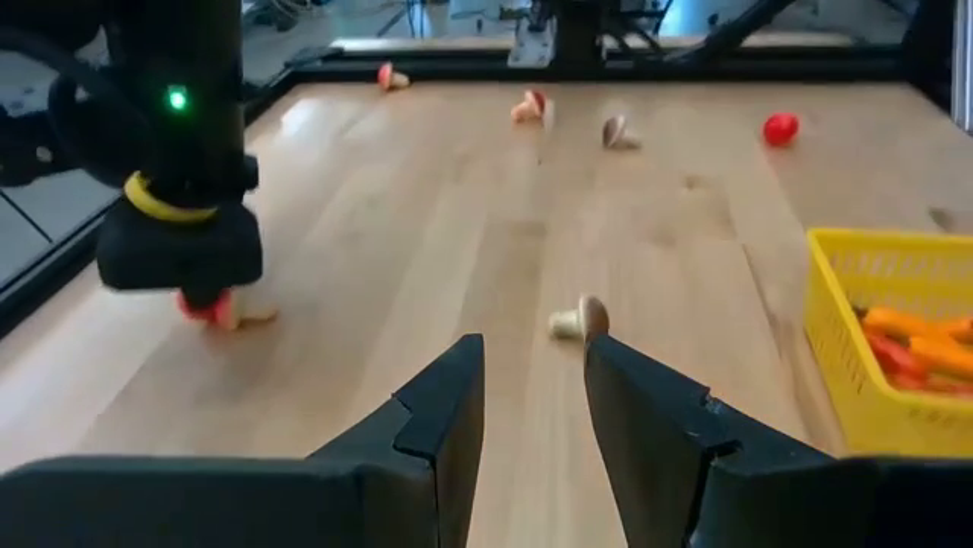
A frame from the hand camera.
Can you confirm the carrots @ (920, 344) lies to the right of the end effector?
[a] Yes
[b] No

a

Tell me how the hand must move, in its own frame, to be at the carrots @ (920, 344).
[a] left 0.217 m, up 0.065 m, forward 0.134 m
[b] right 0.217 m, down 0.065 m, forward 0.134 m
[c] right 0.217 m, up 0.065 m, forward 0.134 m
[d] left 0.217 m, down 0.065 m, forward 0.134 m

b

